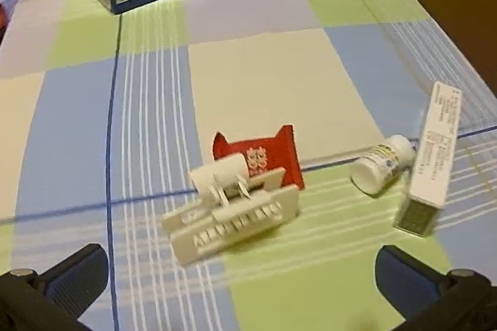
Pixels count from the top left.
Is the breadth of the small white bottle smaller than 0.6 inches? Return a boolean. false
distance camera the red candy packet That's 11.4 inches.
